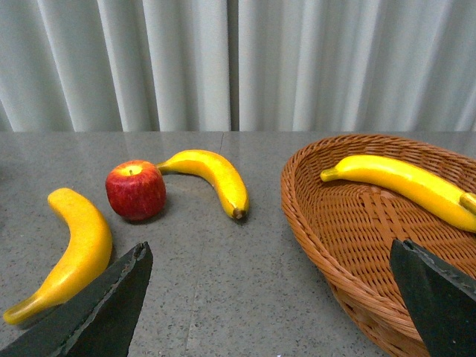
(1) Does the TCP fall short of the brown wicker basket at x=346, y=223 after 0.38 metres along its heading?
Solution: No.
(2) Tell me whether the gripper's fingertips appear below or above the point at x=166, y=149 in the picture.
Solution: Below.
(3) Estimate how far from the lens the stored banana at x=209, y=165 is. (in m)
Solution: 0.423
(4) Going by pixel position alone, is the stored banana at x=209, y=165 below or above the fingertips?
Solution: Above.
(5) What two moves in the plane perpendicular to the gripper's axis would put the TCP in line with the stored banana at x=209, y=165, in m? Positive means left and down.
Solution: [0.051, 0.122]
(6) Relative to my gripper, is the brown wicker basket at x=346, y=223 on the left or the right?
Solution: right
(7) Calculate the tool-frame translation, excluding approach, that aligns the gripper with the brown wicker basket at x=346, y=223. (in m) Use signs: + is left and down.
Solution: [-0.115, 0.141]
